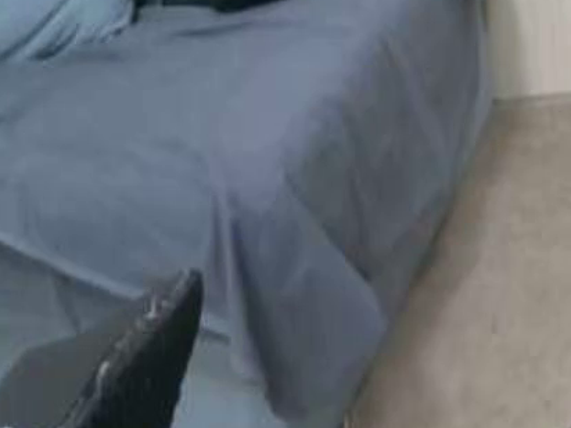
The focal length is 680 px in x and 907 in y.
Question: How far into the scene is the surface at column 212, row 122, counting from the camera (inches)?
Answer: approx. 28.8 in

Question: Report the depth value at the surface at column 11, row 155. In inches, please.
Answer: approx. 32.9 in

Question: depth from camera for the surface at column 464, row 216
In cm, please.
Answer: approx. 102.5 cm

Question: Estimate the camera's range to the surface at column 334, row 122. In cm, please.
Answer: approx. 69.9 cm

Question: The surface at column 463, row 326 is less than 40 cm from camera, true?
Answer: no

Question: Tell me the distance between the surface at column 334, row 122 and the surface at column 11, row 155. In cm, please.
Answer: approx. 37.4 cm

